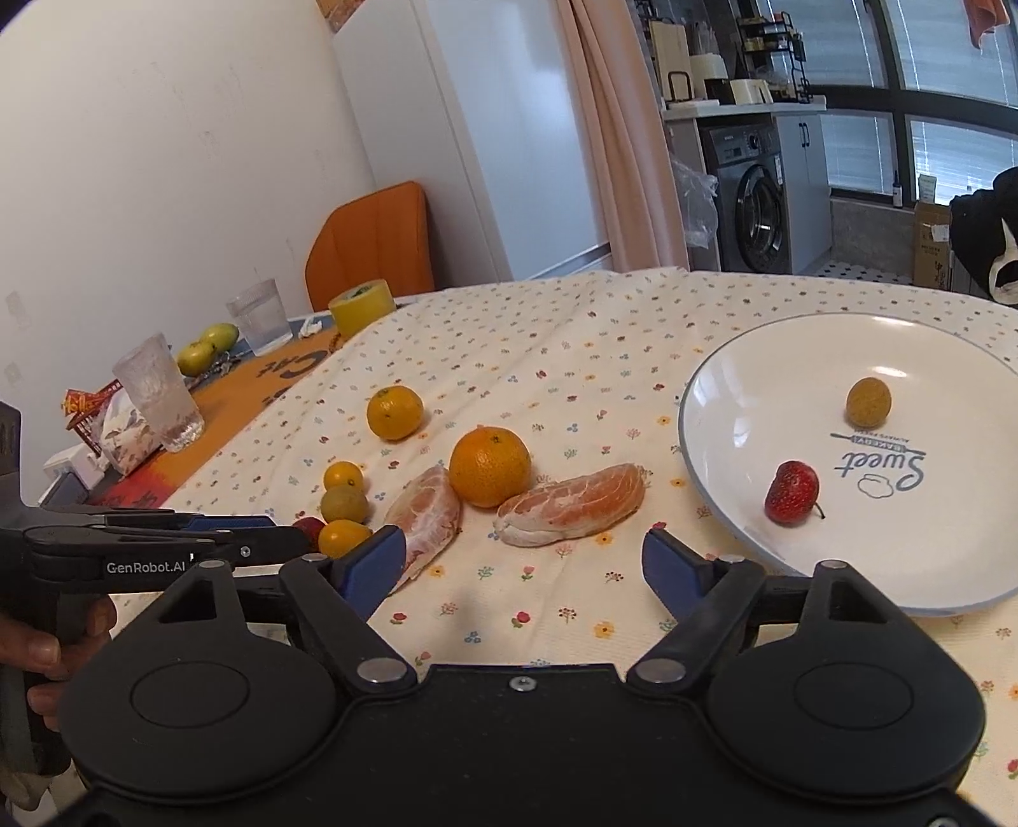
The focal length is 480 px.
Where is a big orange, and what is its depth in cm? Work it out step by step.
Location: (489, 463)
Edge pixels: (452, 486), (525, 445)
Apparent size = √((525 − 452)² + (486 − 445)²) = 84 px
True size ≈ 4.3 cm
Depth = focal length × true size / apparent size = 480 × 4.3 / 84 = 24.6 cm
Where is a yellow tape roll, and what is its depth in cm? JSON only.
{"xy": [362, 305], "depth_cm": 53.8}
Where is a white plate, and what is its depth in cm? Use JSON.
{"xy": [917, 495], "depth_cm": 16.1}
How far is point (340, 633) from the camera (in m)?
0.063
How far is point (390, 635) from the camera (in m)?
0.190
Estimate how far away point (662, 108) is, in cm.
121.8
